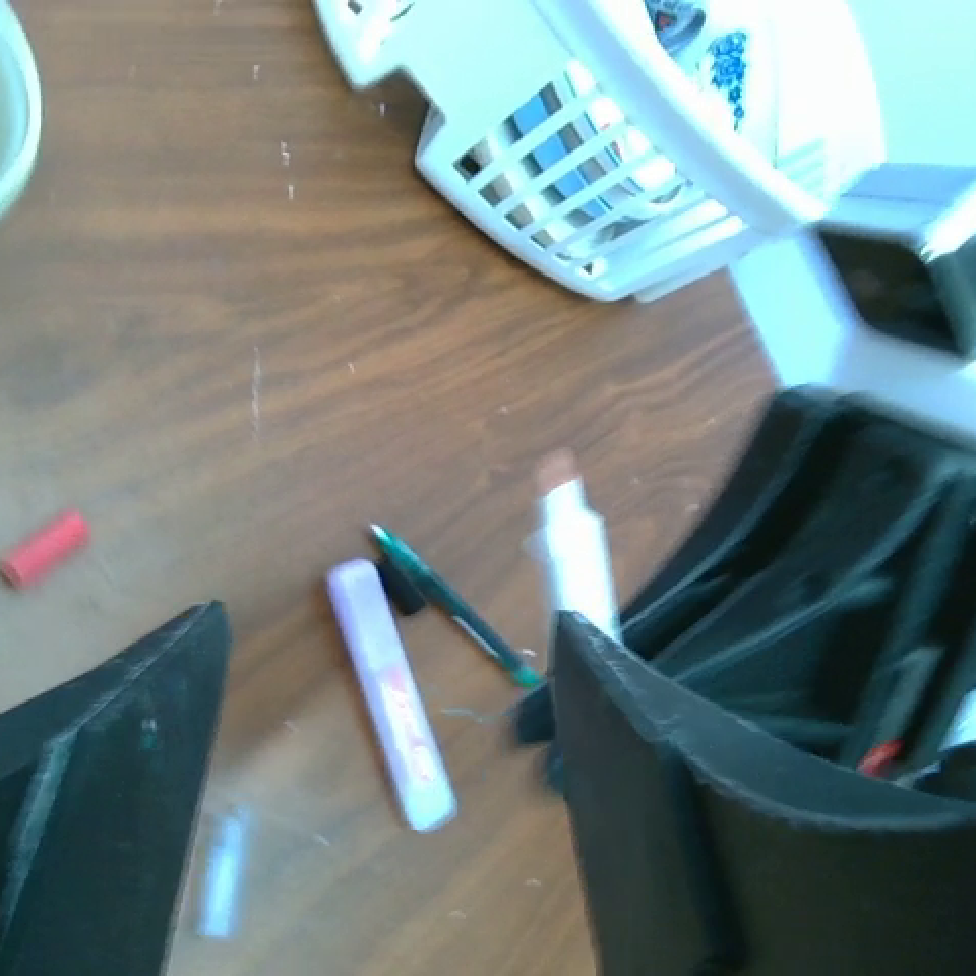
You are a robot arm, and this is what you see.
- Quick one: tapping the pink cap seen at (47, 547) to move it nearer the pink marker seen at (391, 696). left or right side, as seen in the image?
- left
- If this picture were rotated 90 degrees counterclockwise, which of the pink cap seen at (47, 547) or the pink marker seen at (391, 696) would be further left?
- the pink cap
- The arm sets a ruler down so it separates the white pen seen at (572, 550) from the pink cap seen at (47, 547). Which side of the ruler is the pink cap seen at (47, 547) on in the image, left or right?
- left
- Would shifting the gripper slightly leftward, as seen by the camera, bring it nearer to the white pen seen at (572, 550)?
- no
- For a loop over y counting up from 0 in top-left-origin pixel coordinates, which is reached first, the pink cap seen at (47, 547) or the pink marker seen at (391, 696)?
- the pink cap
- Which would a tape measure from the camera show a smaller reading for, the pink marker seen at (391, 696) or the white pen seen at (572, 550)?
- the white pen
